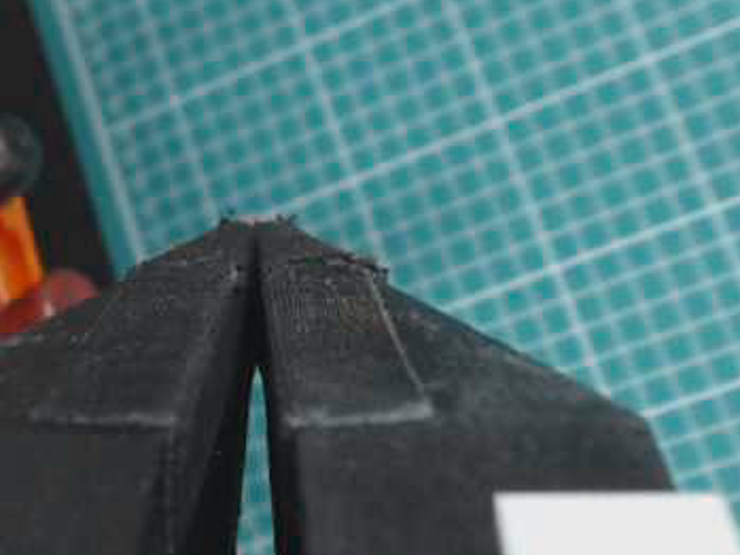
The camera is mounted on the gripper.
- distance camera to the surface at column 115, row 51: 47 cm.
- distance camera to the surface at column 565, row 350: 42 cm.
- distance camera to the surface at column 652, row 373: 41 cm.
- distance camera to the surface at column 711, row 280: 41 cm.
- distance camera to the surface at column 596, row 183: 42 cm.
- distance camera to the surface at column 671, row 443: 41 cm.
